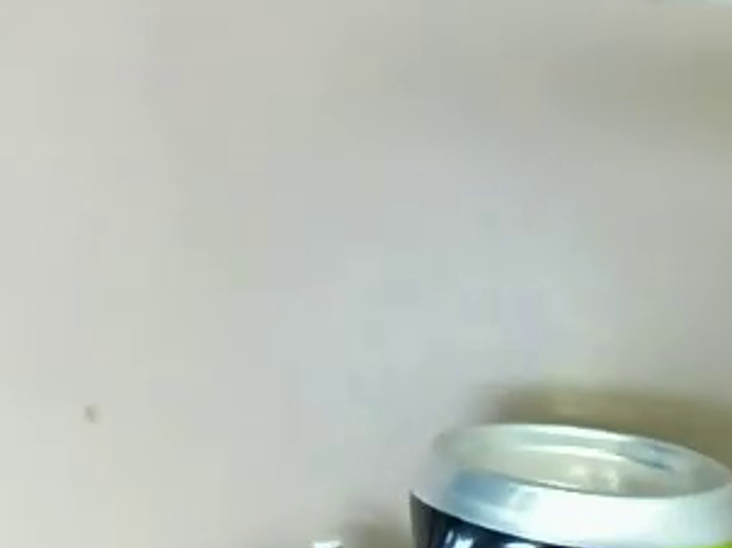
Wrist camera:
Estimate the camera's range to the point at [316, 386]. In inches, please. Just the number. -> 6.6
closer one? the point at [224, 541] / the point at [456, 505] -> point at [456, 505]
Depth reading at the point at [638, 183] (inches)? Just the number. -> 5.8
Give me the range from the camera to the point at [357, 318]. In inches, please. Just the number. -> 6.5
